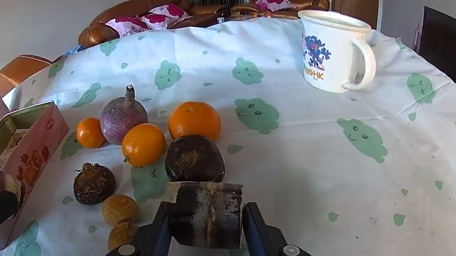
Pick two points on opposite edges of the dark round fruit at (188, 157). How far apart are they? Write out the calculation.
Real size ~ 4.2 cm
Edges: (166, 157), (222, 158)
Size in pixels = sqrt((222 - 166)**2 + (158 - 157)**2) = 56 px
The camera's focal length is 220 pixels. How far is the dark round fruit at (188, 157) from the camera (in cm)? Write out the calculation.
Distance = focal length * real size / size in pixels = 220 * 4.2 / 56 = 16.5 cm
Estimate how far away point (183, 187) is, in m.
0.11
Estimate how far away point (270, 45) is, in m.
0.31
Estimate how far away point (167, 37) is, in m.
0.34
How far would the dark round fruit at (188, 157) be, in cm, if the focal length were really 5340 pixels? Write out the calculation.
Distance = focal length * real size / size in pixels = 5340 * 4.2 / 56 = 400.5 cm
